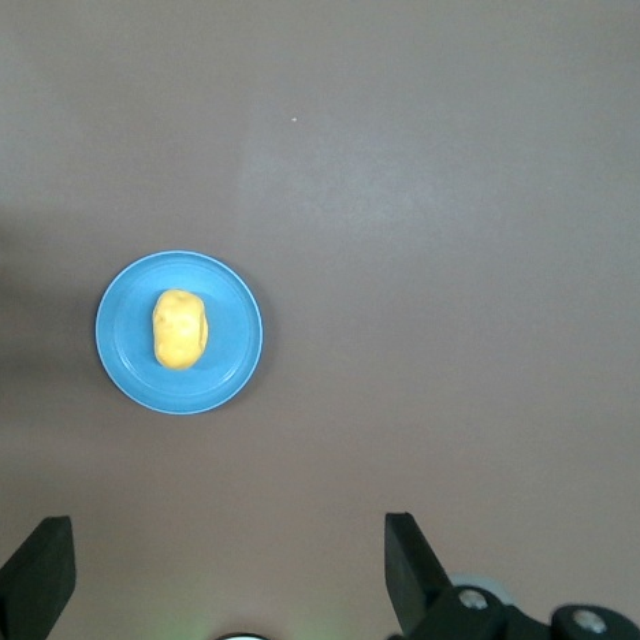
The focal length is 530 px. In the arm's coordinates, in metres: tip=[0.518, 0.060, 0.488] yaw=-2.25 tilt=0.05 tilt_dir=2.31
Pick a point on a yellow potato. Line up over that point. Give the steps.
Yellow potato: pixel (181, 327)
Where the gripper would land: (254, 312)
Error right in the picture ≈ -0.081 m
Error up in the picture ≈ -0.011 m
Picture right, in the arm's axes = (cos(yaw), sin(yaw)) = (cos(-2.25), sin(-2.25)) = (-0.628, -0.778)
Picture up, in the arm's axes = (-sin(yaw), cos(yaw)) = (0.778, -0.628)
Move = error right * picture right + error up * picture up = -0.081 * (-0.628, -0.778) + (-0.011) * (0.778, -0.628) = (0.042, 0.070) m
Goal = tip + move = (0.518, 0.060) + (0.042, 0.070) = (0.560, 0.130) m
Distance to move = sqrt(0.042^2 + 0.070^2) = 0.082 m
Lined up before the move (within 0.02 m)? 0.082 >= 0.02, so no
